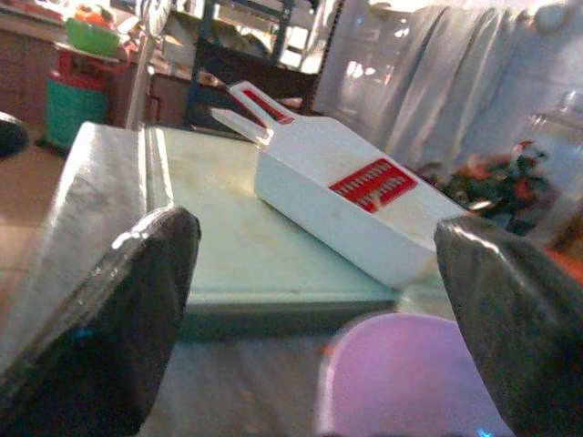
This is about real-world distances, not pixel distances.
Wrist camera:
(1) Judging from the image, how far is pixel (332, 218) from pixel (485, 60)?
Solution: Pixel (332, 218) and pixel (485, 60) are 652 mm apart.
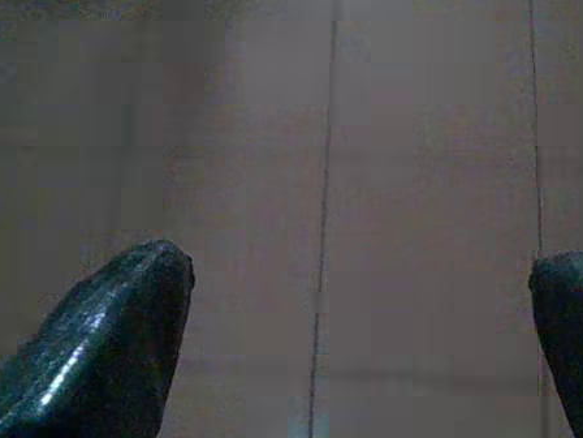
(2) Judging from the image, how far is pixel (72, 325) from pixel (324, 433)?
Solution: Pixel (72, 325) and pixel (324, 433) are 634 mm apart.
